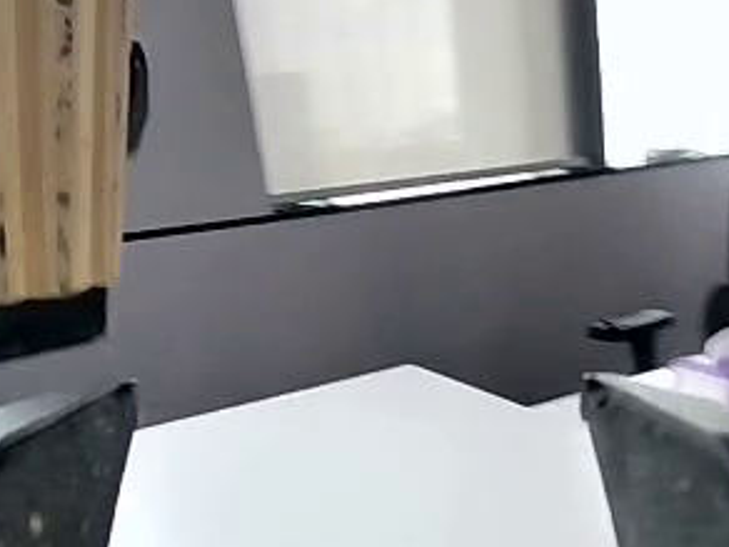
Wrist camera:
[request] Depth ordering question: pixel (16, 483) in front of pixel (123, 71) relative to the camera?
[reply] Yes
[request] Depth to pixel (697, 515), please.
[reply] 2.8 inches
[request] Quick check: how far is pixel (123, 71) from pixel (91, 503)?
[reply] 5.4 inches
